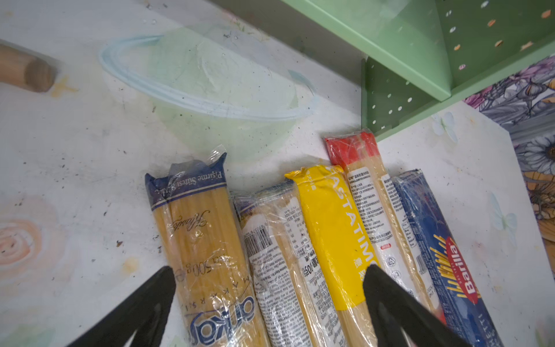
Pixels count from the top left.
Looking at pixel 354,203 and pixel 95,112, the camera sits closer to pixel 95,112.
